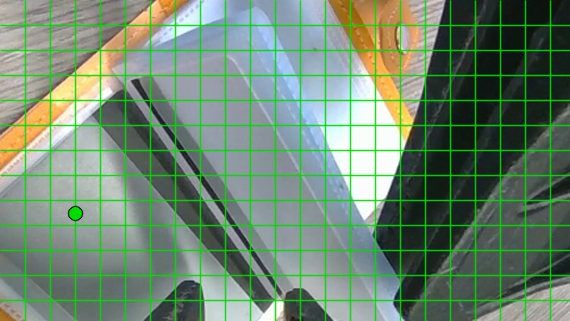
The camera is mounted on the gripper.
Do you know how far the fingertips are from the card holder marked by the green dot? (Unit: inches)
About 2.0 inches.
